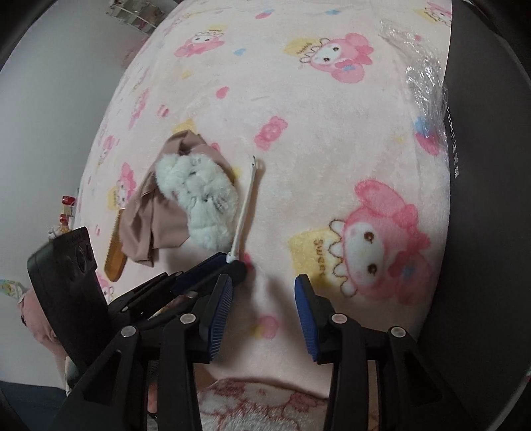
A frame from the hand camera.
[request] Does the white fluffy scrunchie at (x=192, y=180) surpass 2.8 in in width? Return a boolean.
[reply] False
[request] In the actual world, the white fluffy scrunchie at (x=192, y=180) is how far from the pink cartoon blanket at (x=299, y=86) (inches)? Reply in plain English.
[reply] Going straight from the white fluffy scrunchie at (x=192, y=180) to the pink cartoon blanket at (x=299, y=86) covers 5.1 in.
